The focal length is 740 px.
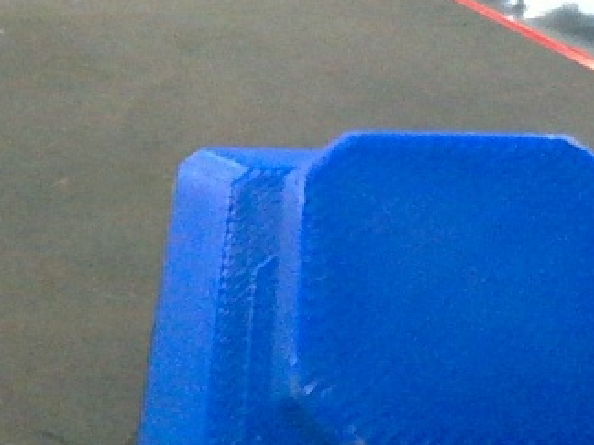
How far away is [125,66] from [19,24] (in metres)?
0.211

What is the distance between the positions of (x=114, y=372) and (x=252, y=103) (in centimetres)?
40.2

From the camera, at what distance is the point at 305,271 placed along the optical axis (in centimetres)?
6.3

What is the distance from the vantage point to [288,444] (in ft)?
0.207

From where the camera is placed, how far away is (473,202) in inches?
2.57

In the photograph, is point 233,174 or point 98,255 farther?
point 98,255

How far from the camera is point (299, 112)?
2.417ft

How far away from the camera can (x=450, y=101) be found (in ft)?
2.558

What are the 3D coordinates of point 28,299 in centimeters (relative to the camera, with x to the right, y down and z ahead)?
(-16.4, 4.7, 46.1)

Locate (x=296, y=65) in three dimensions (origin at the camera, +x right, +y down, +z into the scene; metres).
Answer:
(0.000, -0.182, 0.855)

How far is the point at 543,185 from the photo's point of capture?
0.217 ft

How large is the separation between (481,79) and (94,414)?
2.014ft

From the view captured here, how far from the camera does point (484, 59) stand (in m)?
0.903

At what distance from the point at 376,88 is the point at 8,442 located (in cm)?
55.5

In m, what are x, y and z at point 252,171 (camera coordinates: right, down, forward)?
(-0.004, -0.005, 0.072)

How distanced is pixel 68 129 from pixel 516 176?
2.158 ft

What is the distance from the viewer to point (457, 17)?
3.438 ft

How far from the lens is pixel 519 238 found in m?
0.064

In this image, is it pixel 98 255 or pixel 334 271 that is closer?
pixel 334 271
